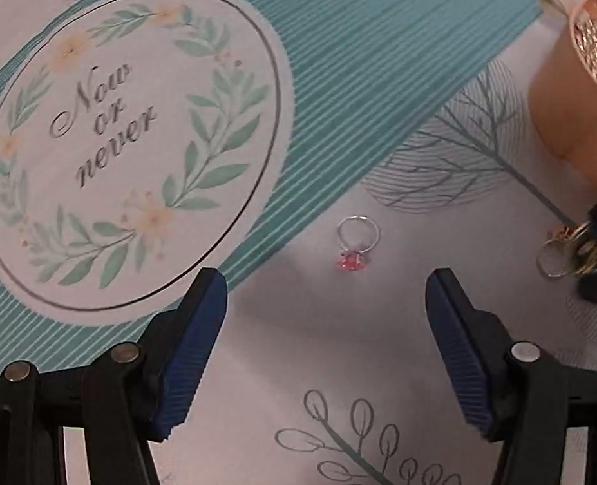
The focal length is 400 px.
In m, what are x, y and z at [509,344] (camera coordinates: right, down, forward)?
(0.045, 0.024, 0.076)

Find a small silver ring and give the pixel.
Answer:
(553,262)

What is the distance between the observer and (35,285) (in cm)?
16.7

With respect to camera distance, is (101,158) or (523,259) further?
(101,158)

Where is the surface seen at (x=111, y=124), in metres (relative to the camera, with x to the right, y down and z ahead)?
(-0.098, -0.057, 0.183)

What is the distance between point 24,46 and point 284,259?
24.5cm

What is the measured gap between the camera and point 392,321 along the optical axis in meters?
0.148

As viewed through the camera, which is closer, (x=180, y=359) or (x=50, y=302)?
(x=180, y=359)

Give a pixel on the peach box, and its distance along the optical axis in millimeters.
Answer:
(583,109), 122 millimeters

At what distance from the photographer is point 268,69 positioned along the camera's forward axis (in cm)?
17.9

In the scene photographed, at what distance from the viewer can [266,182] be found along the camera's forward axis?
166 mm

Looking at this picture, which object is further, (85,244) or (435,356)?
(85,244)

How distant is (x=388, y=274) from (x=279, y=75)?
0.106m

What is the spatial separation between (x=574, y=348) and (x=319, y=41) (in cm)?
19.0

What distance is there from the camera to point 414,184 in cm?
15.9

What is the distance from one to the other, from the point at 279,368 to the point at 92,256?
98 mm

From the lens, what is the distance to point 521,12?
174mm

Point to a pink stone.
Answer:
(356,245)

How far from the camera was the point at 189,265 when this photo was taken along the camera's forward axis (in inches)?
6.36

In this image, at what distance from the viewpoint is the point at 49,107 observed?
0.629 feet
